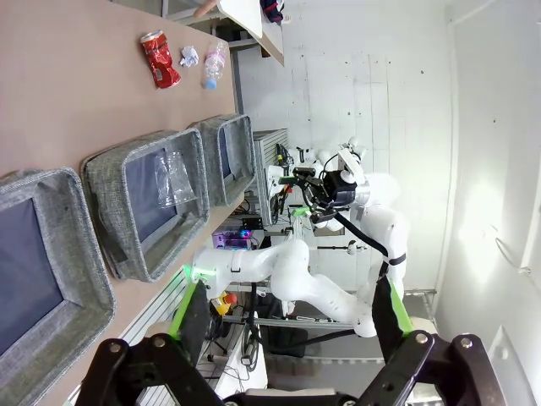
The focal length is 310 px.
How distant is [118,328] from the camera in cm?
48.0

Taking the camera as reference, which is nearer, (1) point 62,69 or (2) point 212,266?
(1) point 62,69

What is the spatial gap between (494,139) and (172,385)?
2964mm

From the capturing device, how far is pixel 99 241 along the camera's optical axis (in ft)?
1.48

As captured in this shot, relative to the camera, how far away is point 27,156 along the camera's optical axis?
1.015ft

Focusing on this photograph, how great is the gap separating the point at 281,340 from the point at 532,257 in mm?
2337

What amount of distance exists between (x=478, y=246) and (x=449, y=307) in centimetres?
109.0

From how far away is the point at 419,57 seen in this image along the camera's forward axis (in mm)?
3039

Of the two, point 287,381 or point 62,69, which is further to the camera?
point 287,381

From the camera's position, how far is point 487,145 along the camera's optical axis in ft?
7.62

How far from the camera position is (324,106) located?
348.9 centimetres

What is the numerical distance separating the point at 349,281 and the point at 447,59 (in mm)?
3165

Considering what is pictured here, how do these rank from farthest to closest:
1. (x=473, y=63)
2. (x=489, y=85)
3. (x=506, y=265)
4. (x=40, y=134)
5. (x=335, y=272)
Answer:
(x=335, y=272), (x=473, y=63), (x=489, y=85), (x=506, y=265), (x=40, y=134)

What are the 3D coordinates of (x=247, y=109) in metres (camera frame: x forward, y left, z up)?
(3.716, 0.324, 1.242)

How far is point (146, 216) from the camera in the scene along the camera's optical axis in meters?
0.58

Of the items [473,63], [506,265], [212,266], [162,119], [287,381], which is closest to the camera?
[162,119]

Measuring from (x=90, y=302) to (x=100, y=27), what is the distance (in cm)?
45.7

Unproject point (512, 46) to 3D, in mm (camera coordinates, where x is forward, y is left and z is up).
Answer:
(1578, -1834, 1236)

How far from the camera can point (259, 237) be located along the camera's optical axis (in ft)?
8.76

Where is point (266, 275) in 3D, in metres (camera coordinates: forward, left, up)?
(1.000, 0.021, -0.221)

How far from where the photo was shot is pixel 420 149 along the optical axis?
338.9 cm

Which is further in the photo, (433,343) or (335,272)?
(335,272)

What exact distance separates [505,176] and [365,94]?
190.7cm
